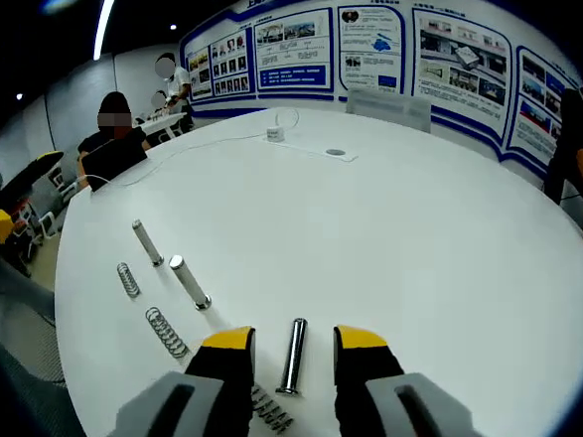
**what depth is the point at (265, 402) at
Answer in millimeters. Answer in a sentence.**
From where the picture was taken, the point at (265, 402) is about 98 mm away.

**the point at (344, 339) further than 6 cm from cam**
yes

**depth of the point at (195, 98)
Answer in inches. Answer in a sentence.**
Relative to the camera, the point at (195, 98) sits at a depth of 143.4 in.

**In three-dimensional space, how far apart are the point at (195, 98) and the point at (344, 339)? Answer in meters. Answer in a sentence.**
Measured point to point, the point at (195, 98) and the point at (344, 339) are 4.923 m apart.

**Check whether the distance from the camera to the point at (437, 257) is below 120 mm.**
no

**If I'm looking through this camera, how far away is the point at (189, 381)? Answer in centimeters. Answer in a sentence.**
From where the picture was taken, the point at (189, 381) is about 5.1 cm away.

